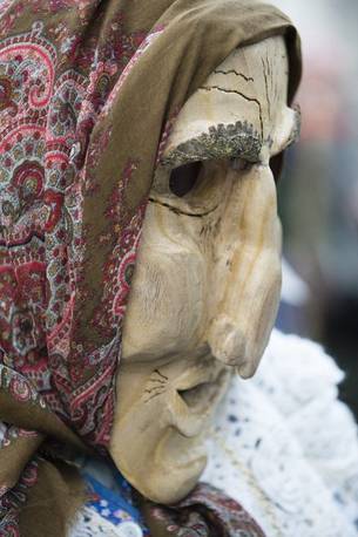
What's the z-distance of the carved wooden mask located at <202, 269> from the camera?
approximately 29.3 inches
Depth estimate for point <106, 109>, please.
approximately 27.9 inches
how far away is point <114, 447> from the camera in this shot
approximately 29.8 inches
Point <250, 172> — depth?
approximately 29.6 inches
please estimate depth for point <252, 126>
approximately 28.9 inches
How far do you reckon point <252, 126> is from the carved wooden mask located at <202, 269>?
approximately 3.0 inches
